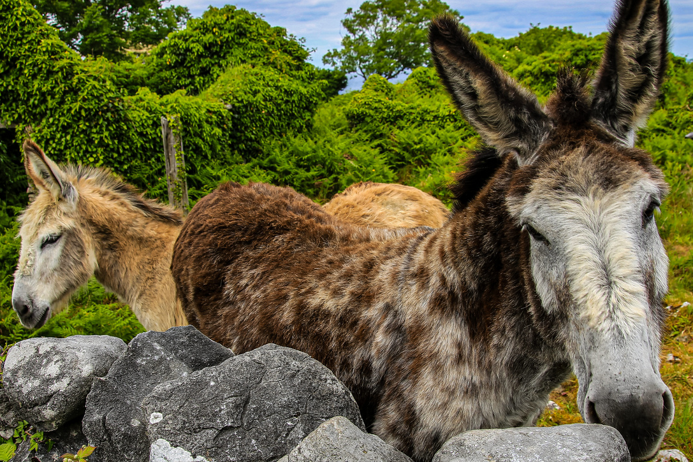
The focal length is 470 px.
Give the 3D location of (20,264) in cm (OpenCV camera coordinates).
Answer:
(-295, 32, 429)

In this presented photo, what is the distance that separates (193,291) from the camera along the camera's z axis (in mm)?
3555

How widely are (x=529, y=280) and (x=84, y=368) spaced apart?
216 cm

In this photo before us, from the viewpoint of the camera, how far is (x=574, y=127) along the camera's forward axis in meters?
1.97

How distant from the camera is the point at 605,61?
200 cm

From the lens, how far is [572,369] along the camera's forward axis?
6.30ft

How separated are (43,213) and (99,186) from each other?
0.71m

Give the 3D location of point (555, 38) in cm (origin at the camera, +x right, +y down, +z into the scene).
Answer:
(930, -848, 2131)

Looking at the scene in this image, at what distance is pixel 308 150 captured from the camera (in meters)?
10.8

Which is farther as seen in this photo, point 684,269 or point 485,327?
point 684,269

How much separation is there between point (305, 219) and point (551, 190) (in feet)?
6.44

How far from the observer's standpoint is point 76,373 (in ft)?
7.54

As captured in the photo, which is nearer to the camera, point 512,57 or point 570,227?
point 570,227

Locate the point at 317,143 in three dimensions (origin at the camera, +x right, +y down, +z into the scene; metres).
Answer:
(-0.69, -2.07, 11.39)

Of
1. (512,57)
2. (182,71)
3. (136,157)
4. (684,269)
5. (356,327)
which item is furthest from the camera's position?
(512,57)

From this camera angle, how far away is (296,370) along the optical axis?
2073 mm

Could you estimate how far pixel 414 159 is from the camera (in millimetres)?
11400

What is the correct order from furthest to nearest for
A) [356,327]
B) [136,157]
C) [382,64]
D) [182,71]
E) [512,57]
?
1. [382,64]
2. [512,57]
3. [182,71]
4. [136,157]
5. [356,327]

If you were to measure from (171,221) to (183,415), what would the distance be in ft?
11.1

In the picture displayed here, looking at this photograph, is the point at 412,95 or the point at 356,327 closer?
the point at 356,327

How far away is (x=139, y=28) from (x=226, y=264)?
31.8m

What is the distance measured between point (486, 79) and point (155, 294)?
3.56m

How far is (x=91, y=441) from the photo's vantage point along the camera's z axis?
6.94ft
